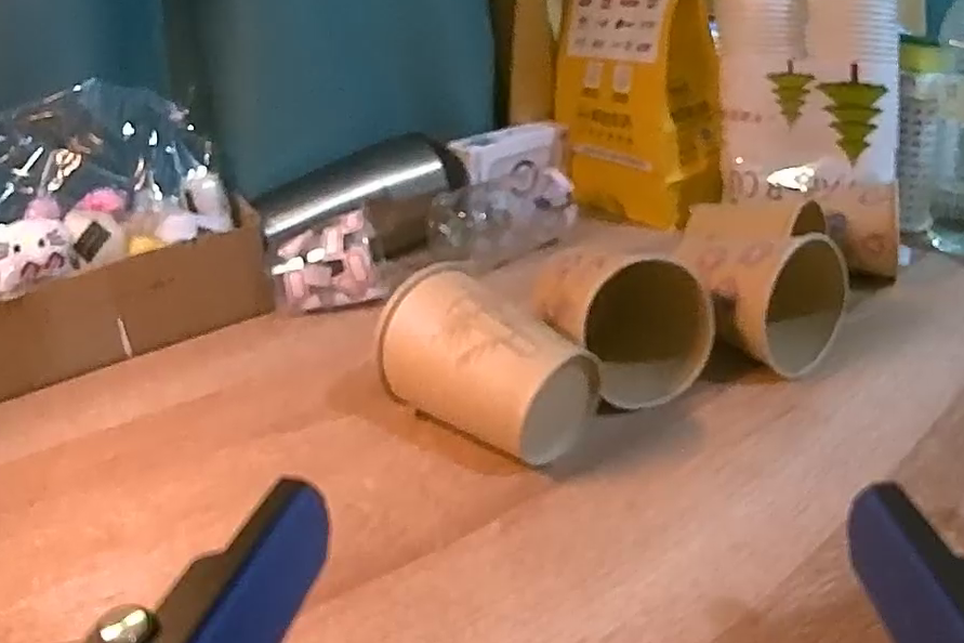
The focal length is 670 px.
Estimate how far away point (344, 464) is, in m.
0.280
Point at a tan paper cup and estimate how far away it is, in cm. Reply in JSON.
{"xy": [458, 352], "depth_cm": 26.9}
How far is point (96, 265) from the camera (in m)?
0.337
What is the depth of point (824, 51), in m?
0.436
